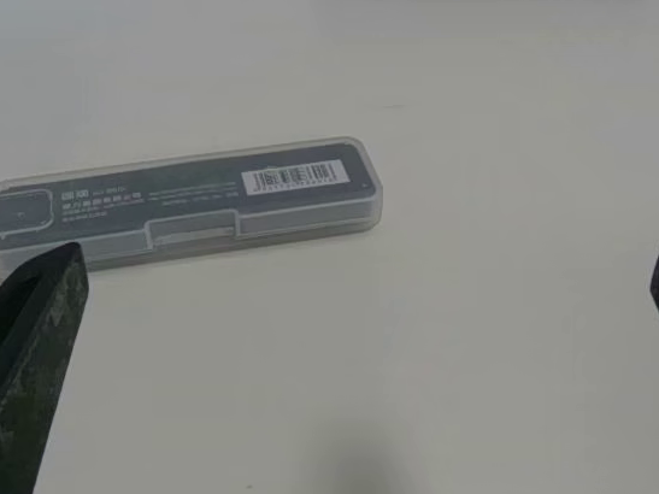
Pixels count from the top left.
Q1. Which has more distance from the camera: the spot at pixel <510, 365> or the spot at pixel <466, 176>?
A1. the spot at pixel <466, 176>

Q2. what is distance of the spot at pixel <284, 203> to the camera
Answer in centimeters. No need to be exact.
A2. 28 centimeters

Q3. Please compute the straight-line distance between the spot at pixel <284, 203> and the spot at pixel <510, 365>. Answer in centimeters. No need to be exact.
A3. 10 centimeters

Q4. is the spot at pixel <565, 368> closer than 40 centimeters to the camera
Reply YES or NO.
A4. YES

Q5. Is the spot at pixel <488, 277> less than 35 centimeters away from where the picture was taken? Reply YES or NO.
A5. YES

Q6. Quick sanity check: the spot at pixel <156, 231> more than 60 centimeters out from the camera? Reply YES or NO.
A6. NO

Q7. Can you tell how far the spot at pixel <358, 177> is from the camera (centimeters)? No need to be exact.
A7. 29 centimeters

